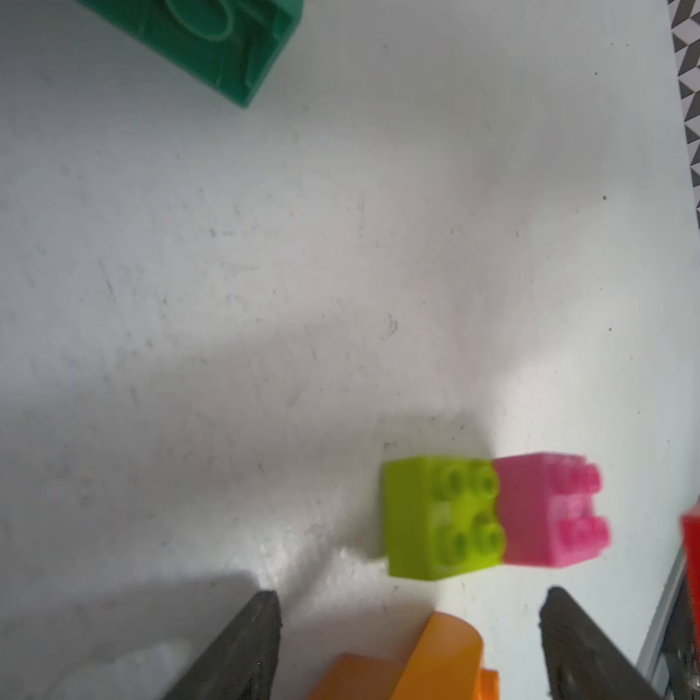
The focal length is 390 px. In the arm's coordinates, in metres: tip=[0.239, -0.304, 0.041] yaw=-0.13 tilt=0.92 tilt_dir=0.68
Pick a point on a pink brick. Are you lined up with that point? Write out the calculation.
Pink brick: pixel (550, 508)
Spot straight below the gripper: (340, 574)
Gap right in the image: about 0.053 m
Gap up in the image: about 0.015 m
Image right, in the arm's axes = (cos(yaw), sin(yaw)) = (cos(-0.13), sin(-0.13)) = (0.992, -0.130)
Image up, in the arm's axes = (-sin(yaw), cos(yaw)) = (0.130, 0.992)
Move = gap right * image right + gap up * image up = 0.053 * (0.992, -0.130) + 0.015 * (0.130, 0.992) = (0.055, 0.008) m
Target = tip + move = (0.239, -0.304) + (0.055, 0.008) = (0.294, -0.296) m
Distance to move = sqrt(0.055^2 + 0.008^2) = 0.056 m
Lined up (within 0.02 m)? 0.056 >= 0.02, so no
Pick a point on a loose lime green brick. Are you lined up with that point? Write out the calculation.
Loose lime green brick: pixel (438, 515)
Spot straight below the gripper: (340, 574)
Gap right in the image: about 0.020 m
Gap up in the image: about 0.015 m
Image right, in the arm's axes = (cos(yaw), sin(yaw)) = (cos(-0.13), sin(-0.13)) = (0.992, -0.130)
Image up, in the arm's axes = (-sin(yaw), cos(yaw)) = (0.130, 0.992)
Move = gap right * image right + gap up * image up = 0.020 * (0.992, -0.130) + 0.015 * (0.130, 0.992) = (0.022, 0.012) m
Target = tip + move = (0.239, -0.304) + (0.022, 0.012) = (0.261, -0.292) m
Distance to move = sqrt(0.022^2 + 0.012^2) = 0.025 m
Lined up (within 0.02 m)? 0.025 >= 0.02, so no
